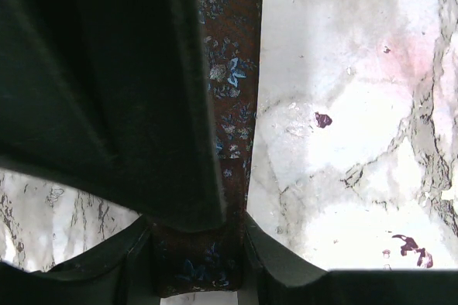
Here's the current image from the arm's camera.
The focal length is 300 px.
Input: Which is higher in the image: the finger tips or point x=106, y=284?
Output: The finger tips.
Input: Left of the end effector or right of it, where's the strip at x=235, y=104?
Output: right
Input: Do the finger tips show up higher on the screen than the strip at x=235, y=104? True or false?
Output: False.
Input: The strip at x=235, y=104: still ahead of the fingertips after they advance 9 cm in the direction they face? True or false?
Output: False.
